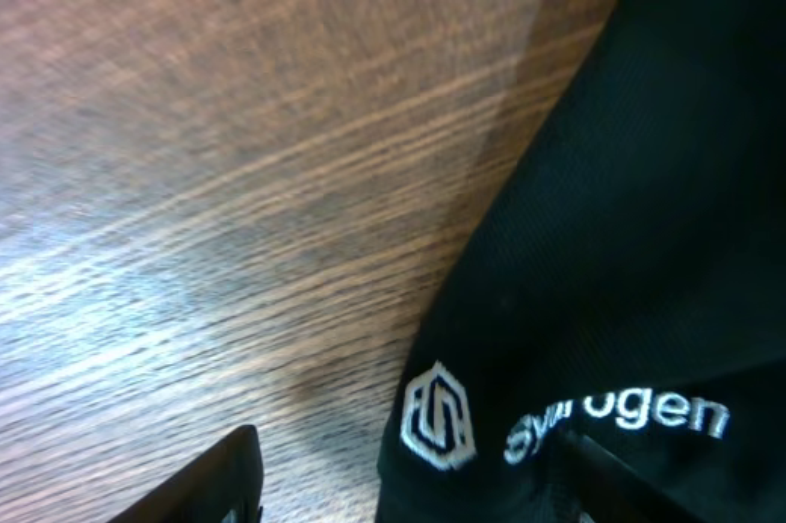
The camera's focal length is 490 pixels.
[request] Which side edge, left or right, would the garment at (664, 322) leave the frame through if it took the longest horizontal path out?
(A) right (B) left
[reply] (B) left
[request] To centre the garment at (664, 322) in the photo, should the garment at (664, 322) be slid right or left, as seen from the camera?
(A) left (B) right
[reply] (A) left
